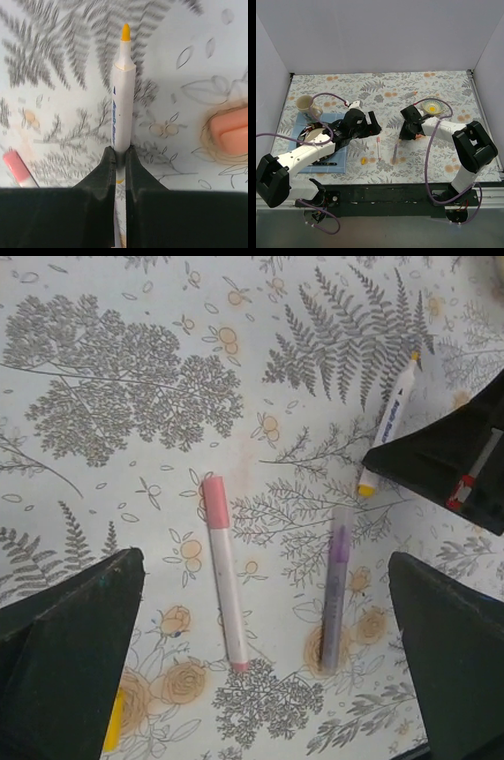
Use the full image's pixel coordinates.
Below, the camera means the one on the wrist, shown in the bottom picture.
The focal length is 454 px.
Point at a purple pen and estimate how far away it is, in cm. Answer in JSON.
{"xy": [335, 595], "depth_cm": 31.6}
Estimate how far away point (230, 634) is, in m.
0.281
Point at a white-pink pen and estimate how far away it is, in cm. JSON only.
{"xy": [222, 573], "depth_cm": 27.7}
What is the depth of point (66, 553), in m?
0.242
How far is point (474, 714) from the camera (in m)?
0.088
